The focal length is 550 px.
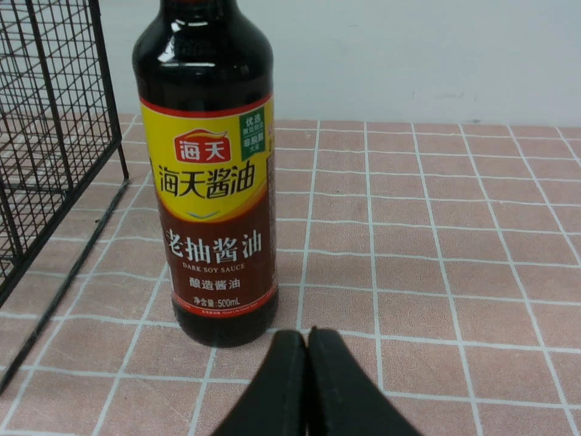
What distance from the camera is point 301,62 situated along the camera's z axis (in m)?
0.560

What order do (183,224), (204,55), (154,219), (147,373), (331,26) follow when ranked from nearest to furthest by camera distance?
(204,55), (183,224), (147,373), (154,219), (331,26)

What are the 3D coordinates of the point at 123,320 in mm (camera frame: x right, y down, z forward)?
(-107, 66, 352)

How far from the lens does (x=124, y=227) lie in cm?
43.2

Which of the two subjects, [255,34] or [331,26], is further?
[331,26]

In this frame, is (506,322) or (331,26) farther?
(331,26)

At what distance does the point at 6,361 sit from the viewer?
32.4 centimetres

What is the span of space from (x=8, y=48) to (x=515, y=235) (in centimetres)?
51.2

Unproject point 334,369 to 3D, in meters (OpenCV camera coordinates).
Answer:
(0.008, 0.026, 0.094)

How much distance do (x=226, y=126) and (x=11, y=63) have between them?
437 millimetres

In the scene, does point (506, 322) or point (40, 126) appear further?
point (40, 126)

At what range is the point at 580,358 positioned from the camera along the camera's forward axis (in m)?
0.327

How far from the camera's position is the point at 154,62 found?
23.0cm

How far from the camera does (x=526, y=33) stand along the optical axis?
0.528m

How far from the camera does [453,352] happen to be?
33.1cm

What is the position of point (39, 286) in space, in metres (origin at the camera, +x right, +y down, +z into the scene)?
(-0.173, 0.047, 0.377)

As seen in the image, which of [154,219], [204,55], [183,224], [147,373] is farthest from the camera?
[154,219]

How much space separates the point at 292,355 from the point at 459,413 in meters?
0.230

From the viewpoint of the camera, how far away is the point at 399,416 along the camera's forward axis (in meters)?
0.080

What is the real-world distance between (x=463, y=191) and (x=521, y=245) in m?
0.079

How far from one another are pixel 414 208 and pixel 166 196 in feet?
0.817

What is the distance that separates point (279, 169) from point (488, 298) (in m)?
0.222

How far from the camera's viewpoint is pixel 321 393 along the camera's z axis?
0.287ft
